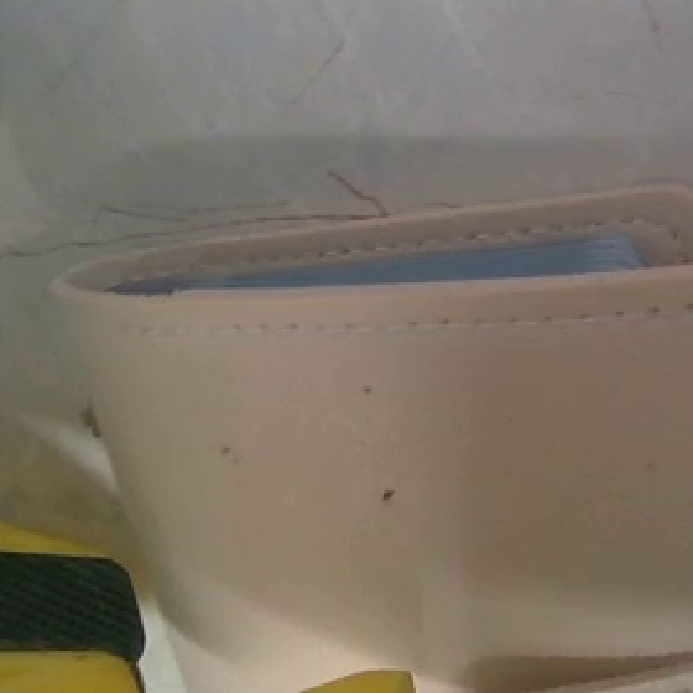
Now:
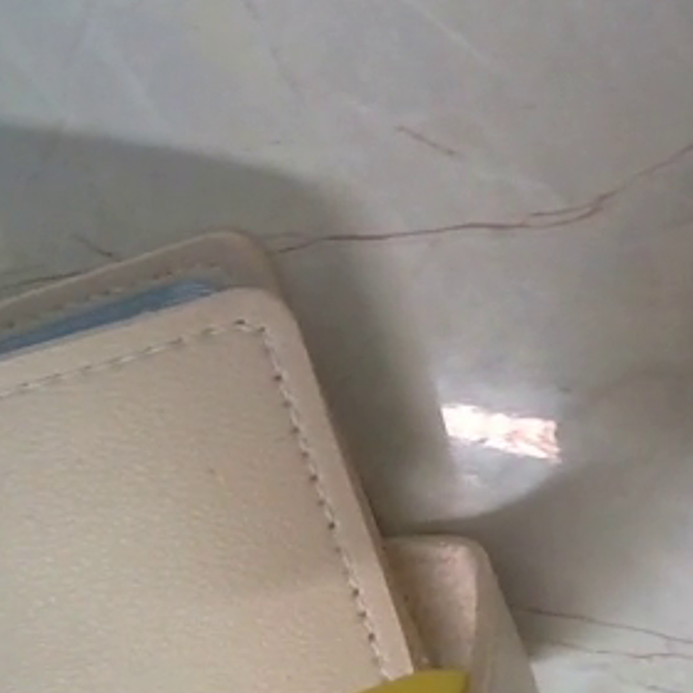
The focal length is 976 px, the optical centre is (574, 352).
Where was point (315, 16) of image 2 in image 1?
out of view
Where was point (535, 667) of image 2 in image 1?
out of view
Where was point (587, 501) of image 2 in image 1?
out of view
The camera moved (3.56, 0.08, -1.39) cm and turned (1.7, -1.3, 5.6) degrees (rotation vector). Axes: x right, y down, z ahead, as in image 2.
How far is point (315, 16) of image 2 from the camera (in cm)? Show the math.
Match in image 1: out of view, so can't triangulate
Depth by eye ≈ 9.7 cm
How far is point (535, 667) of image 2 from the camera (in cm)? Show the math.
Match in image 1: out of view, so can't triangulate
Depth by eye ≈ 12.2 cm
